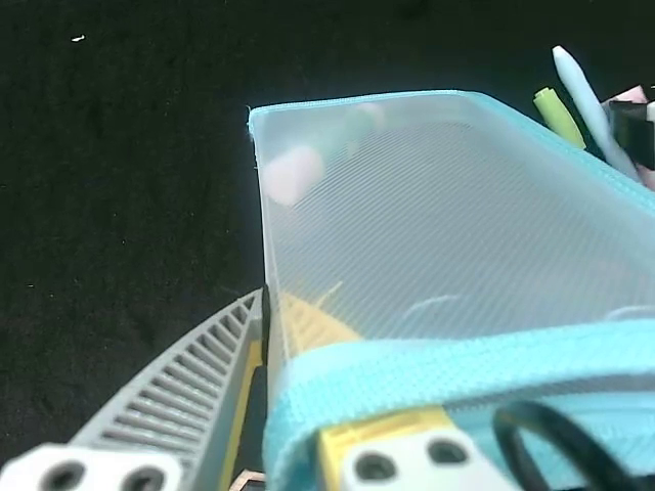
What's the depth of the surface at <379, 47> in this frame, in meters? 0.281 meters.
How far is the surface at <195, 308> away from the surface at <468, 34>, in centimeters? 23.2 centimeters.
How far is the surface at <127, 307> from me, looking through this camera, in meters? 0.281 meters.
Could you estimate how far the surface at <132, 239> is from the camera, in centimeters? 28.1 centimeters.
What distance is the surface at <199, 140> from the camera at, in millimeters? 282 millimeters.
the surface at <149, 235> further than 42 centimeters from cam No.
